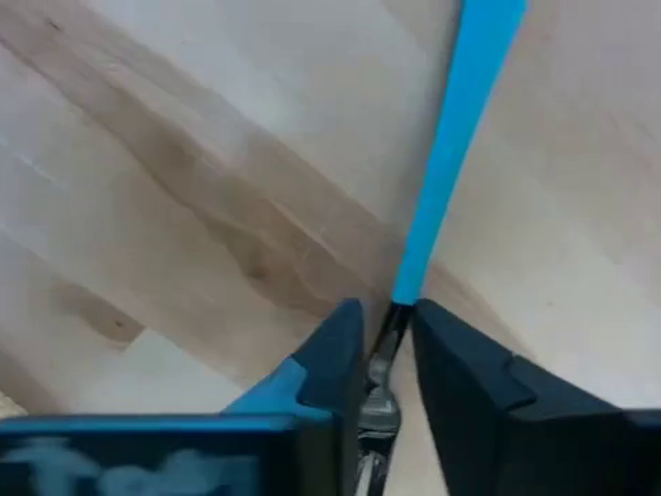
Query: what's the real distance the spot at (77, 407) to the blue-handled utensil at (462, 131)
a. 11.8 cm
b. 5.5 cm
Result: a
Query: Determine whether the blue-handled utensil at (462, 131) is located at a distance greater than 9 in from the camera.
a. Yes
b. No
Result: b
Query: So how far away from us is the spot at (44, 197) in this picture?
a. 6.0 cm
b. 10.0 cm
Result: b
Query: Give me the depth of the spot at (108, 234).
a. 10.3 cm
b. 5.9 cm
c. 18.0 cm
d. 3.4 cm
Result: a
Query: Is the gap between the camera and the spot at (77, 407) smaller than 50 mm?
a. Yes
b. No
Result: b
